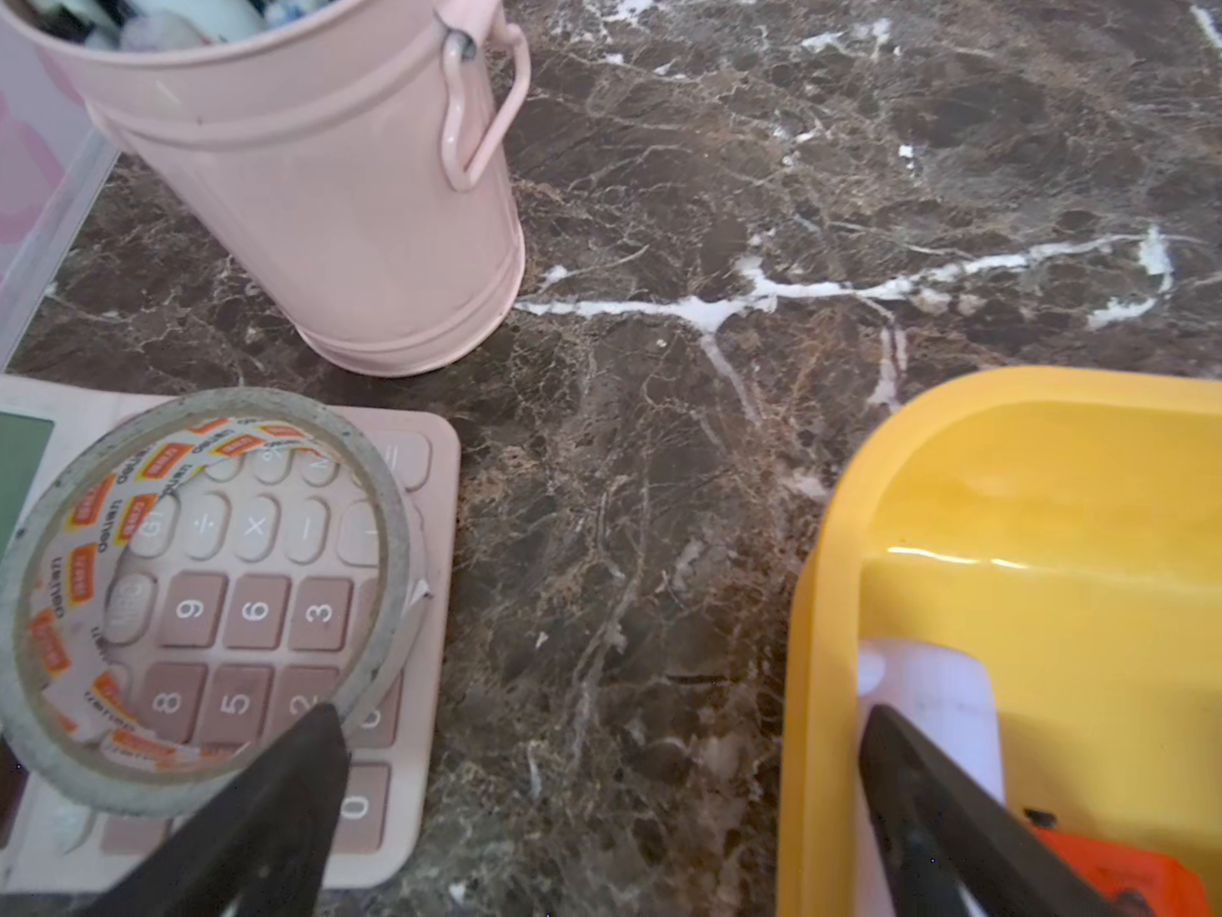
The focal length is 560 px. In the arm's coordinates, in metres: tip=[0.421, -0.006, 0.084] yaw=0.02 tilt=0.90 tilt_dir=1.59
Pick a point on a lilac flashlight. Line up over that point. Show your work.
Lilac flashlight: at (931, 696)
Where the gripper would land: (602, 713)
Offset right in the image ≈ 0.076 m
Offset up in the image ≈ 0.003 m
Image right, in the arm's axes = (cos(yaw), sin(yaw)) = (cos(0.02), sin(0.02)) = (1.000, 0.020)
Image up, in the arm's axes = (-sin(yaw), cos(yaw)) = (-0.020, 1.000)
Move = offset right · image right + offset up · image up = 0.076 · (1.000, 0.020) + 0.003 · (-0.020, 1.000) = (0.076, 0.005) m
New position = tip + move = (0.421, -0.006) + (0.076, 0.005) = (0.497, -0.001) m
Length of the move = √(0.076² + 0.005²) = 0.076 m
Lined up before the move (within 0.02 m)? 0.076 ≥ 0.02, so no
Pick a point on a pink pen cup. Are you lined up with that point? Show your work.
Pink pen cup: at (337, 174)
Where the gripper would land: (602, 713)
Offset right in the image ≈ -0.057 m
Offset up in the image ≈ 0.103 m
Image right, in the arm's axes = (cos(yaw), sin(yaw)) = (cos(0.02), sin(0.02)) = (1.000, 0.020)
Image up, in the arm's axes = (-sin(yaw), cos(yaw)) = (-0.020, 1.000)
Move = offset right · image right + offset up · image up = -0.057 · (1.000, 0.020) + 0.103 · (-0.020, 1.000) = (-0.059, 0.102) m
New position = tip + move = (0.421, -0.006) + (-0.059, 0.102) = (0.362, 0.096) m
Length of the move = √((-0.059)² + 0.102²) = 0.118 m
Lined up (within 0.02 m)? 0.118 ≥ 0.02, so no
